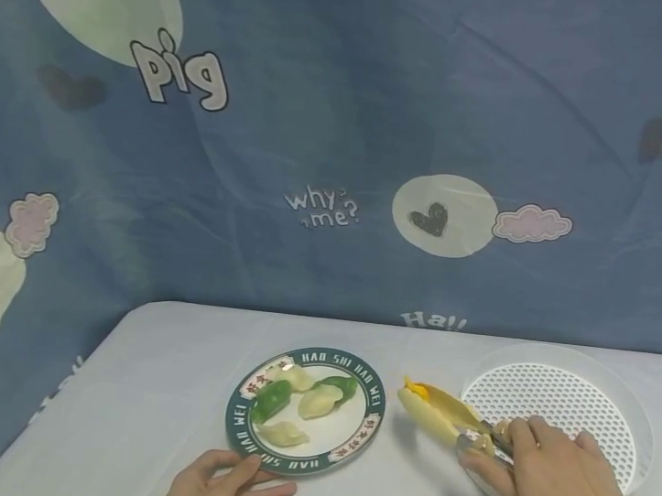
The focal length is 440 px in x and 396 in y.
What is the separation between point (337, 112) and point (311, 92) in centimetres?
3.0

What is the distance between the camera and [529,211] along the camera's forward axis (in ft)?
1.56

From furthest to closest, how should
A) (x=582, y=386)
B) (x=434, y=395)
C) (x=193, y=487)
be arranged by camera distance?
(x=582, y=386) > (x=434, y=395) > (x=193, y=487)

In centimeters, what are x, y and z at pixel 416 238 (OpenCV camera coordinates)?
(10.5, -1.5, 54.6)

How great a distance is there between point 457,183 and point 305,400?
33.5 centimetres

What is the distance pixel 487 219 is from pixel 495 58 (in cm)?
18.6

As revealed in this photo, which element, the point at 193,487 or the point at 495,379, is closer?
the point at 193,487

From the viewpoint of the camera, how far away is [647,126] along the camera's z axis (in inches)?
15.91

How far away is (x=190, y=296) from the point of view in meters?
0.74

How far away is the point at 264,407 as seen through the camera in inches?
20.73

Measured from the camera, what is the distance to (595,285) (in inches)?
20.30

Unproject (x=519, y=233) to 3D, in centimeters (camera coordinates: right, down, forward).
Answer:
(22.1, -2.1, 49.7)

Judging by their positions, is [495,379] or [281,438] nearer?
[281,438]

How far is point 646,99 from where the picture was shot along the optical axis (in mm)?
390

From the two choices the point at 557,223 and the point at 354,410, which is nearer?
the point at 557,223

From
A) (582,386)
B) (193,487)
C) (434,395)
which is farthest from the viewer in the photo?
(582,386)

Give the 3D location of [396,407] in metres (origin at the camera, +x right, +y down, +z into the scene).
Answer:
(0.077, 0.215, 0.521)

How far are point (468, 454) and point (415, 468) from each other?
0.377 feet

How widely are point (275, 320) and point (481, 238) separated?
33.7 cm

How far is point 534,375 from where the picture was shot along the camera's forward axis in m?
0.54

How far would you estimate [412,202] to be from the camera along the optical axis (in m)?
0.51

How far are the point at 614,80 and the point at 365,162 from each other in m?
0.26

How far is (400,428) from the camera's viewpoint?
50.5cm
